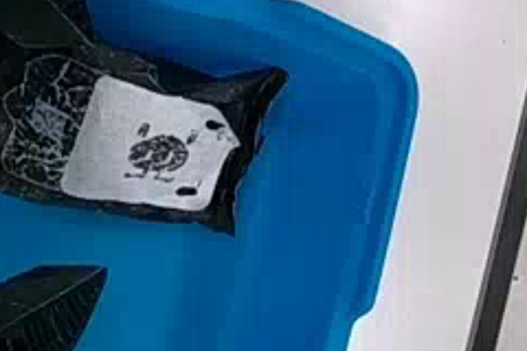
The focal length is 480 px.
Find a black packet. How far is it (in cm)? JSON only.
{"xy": [88, 128], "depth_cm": 18.0}
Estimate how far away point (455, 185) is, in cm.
33.9
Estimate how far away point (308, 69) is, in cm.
21.6
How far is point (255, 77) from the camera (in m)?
0.214
